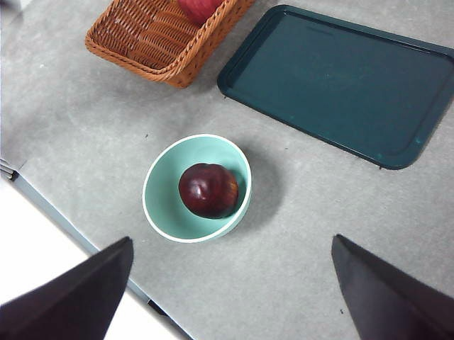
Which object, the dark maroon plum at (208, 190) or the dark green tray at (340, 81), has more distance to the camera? the dark green tray
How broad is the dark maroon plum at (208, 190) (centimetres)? approx. 6.3 centimetres
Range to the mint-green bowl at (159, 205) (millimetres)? approx. 349 millimetres
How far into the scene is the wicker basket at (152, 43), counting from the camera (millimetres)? approx. 507 millimetres
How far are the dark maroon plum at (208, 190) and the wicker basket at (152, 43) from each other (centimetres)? approx. 30.4 centimetres
